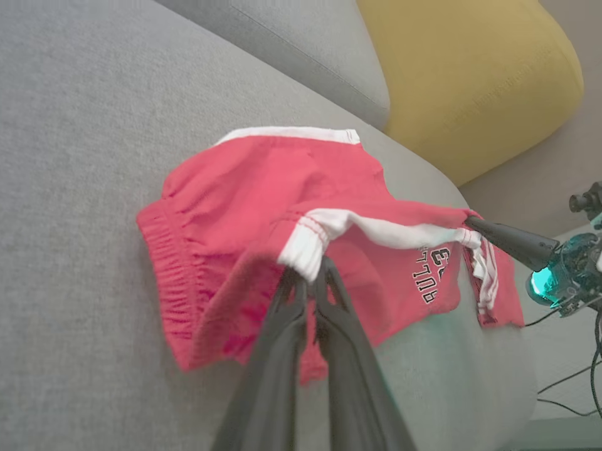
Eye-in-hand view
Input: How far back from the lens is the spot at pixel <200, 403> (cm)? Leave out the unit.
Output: 16.3
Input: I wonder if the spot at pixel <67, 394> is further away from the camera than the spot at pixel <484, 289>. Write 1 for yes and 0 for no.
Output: 0
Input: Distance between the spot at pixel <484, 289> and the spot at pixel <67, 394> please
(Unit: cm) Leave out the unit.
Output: 47.6
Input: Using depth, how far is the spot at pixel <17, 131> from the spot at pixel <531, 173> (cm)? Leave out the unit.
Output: 101.4
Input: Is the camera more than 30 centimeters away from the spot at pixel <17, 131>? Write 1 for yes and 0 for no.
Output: 0
